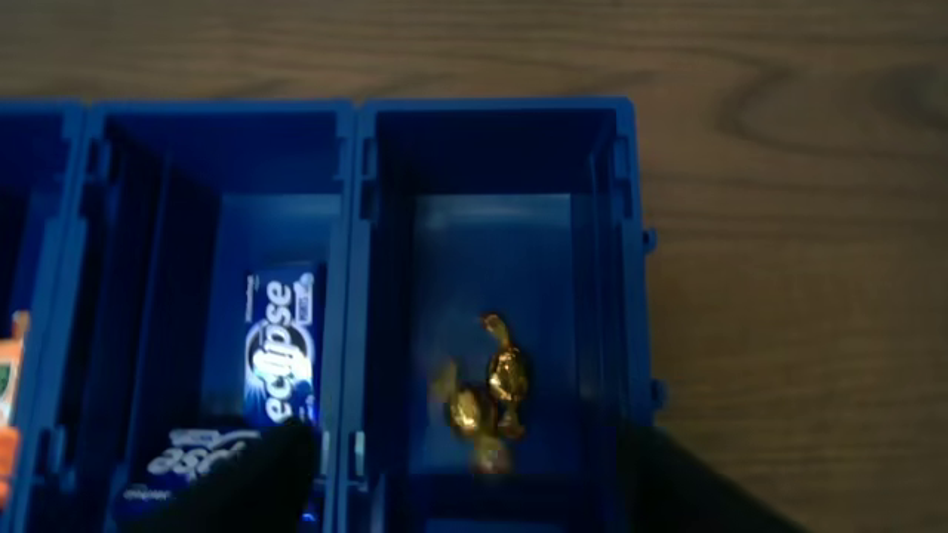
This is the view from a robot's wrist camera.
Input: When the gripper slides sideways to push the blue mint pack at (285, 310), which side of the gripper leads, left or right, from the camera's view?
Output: left
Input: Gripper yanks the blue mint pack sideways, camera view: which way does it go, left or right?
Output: right
